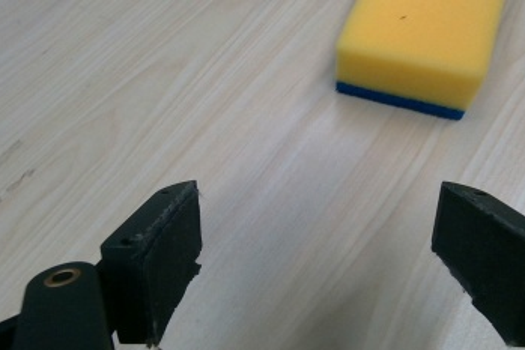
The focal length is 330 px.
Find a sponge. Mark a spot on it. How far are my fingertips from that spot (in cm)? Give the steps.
Where the fingertips would meet: at (316, 202), depth ≈ 11.4 cm
Sponge: at (415, 44), depth ≈ 15.1 cm
Forward = object depth − fingertip depth = 15.1 − 11.4 = 3.7 cm
Right of the fingertips ≈ 4.9 cm
Down from the fingertips ≈ -7.1 cm
Distance = √(forward² + right² + down²) = √(3.7² + 4.9² + (-7.1)²) = 9.4 cm
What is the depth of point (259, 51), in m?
0.210
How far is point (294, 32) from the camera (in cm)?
21.3
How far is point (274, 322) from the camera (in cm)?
14.1
